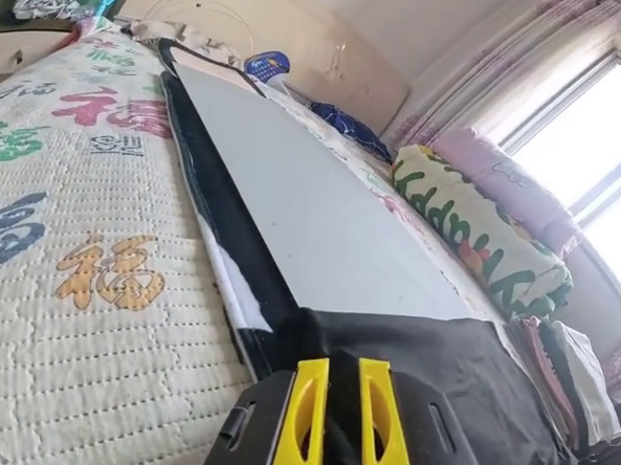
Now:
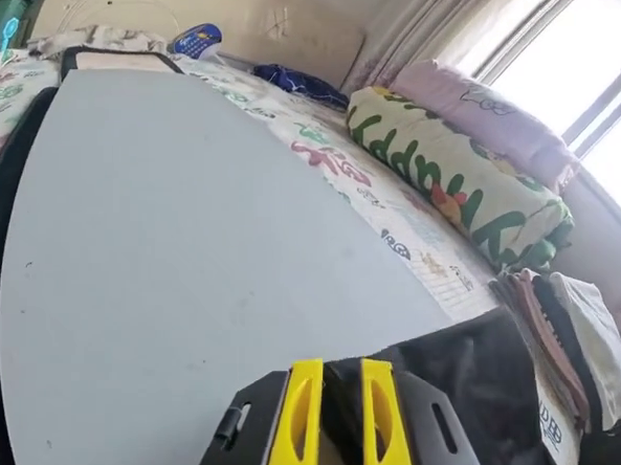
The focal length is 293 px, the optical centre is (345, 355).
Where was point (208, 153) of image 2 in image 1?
[334, 185]
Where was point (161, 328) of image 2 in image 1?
[371, 298]
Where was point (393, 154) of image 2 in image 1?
[430, 209]
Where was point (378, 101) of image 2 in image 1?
[422, 159]
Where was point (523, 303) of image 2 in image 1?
[529, 343]
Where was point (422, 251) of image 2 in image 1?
[463, 292]
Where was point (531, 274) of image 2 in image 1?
[537, 321]
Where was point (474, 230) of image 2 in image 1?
[492, 282]
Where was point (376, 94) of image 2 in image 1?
[421, 152]
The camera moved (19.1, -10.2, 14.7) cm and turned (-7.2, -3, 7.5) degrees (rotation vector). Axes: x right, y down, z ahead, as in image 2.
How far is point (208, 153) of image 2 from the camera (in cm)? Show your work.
In image 1: (334, 185)
Lens distortion: too large to triangulate
Estimated depth ≈ 41.6 cm
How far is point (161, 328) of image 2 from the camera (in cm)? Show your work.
In image 1: (371, 298)
Lens distortion: too large to triangulate
Estimated depth ≈ 21.5 cm
